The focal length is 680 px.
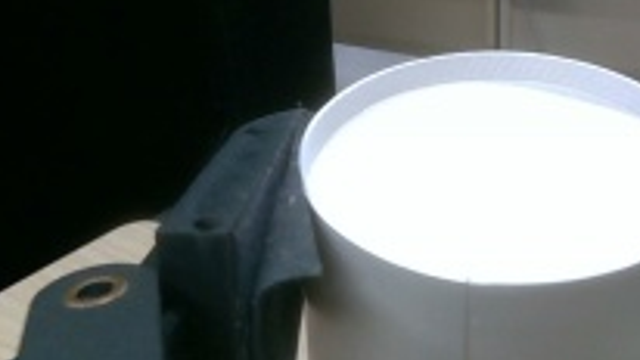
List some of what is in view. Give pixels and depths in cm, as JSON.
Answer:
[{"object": "top white cup", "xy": [507, 190], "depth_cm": 8.1}]

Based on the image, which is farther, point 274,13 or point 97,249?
point 274,13

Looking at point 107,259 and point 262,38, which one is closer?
point 107,259

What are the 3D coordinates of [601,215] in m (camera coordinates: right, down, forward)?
(0.032, 0.004, 0.075)

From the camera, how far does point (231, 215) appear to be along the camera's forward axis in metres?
0.074

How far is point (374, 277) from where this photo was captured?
0.075 m

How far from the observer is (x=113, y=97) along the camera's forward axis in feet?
4.709

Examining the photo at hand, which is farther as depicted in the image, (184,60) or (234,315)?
(184,60)

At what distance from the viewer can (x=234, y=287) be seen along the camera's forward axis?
0.240 feet

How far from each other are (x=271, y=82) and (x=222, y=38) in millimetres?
140

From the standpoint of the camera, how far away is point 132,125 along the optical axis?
1.480m

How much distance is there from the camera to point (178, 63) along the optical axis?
1528mm

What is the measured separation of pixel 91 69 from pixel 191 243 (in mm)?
1399

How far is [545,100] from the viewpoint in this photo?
9.9 centimetres

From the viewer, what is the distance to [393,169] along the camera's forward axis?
3.43 inches

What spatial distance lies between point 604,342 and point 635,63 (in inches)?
61.70

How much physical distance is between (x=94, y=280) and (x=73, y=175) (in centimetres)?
141.9

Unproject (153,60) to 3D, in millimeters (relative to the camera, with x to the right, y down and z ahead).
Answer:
(-342, -255, 1476)
